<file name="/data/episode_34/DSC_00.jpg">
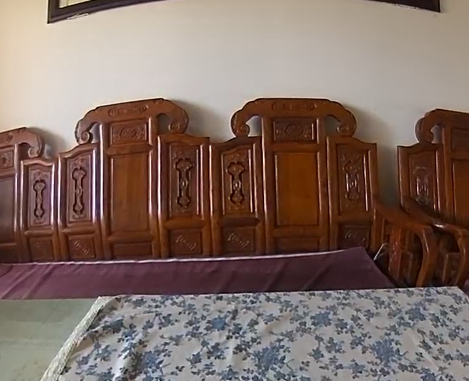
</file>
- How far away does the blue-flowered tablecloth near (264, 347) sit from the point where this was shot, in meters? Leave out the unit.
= 0.70
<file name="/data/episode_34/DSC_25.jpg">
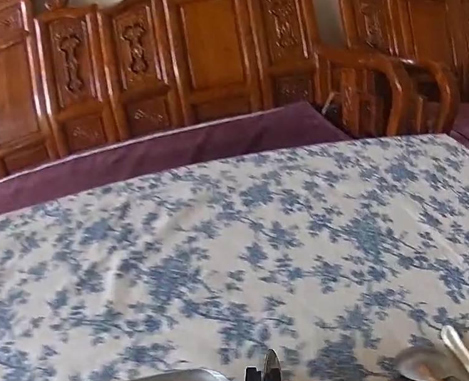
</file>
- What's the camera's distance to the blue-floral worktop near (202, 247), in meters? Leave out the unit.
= 0.45
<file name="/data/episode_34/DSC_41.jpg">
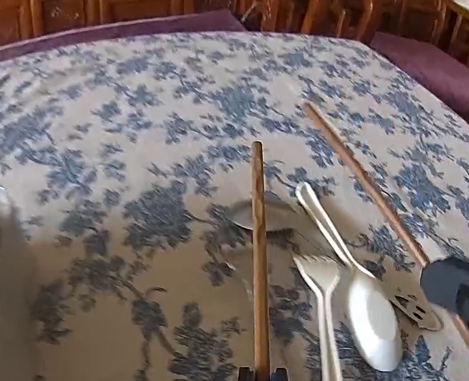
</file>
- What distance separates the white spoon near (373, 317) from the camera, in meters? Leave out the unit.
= 0.19
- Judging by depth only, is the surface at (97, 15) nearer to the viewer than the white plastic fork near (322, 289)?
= Nope.
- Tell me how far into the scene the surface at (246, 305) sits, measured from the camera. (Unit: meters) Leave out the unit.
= 0.21
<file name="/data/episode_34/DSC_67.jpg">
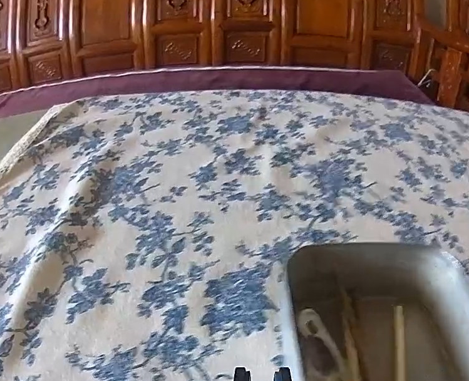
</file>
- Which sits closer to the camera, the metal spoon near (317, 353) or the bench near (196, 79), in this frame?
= metal spoon
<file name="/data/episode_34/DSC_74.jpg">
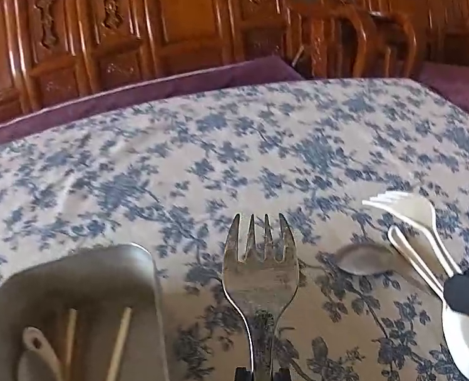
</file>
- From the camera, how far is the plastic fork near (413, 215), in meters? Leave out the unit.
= 0.19
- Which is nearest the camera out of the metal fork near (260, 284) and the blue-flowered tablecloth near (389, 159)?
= metal fork
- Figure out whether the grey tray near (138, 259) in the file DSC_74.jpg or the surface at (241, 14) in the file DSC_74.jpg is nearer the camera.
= grey tray near (138, 259) in the file DSC_74.jpg
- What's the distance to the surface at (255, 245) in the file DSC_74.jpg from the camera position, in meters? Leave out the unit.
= 0.18
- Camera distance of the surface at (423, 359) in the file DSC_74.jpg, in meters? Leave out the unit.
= 0.21
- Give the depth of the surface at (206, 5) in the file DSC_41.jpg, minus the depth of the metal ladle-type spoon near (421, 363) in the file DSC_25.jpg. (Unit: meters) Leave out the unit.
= 0.91
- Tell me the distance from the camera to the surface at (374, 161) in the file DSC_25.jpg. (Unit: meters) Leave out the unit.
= 0.61
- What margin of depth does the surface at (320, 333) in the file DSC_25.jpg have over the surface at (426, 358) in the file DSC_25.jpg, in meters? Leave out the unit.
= 0.05
